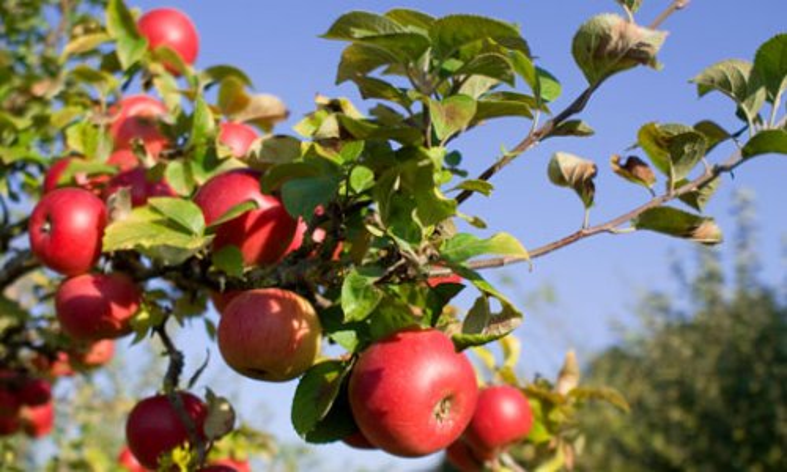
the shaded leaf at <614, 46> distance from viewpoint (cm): 78
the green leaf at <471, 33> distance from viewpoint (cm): 78
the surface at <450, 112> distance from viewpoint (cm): 80
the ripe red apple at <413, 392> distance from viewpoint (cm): 80
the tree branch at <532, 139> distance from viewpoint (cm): 81
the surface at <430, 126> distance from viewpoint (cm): 81
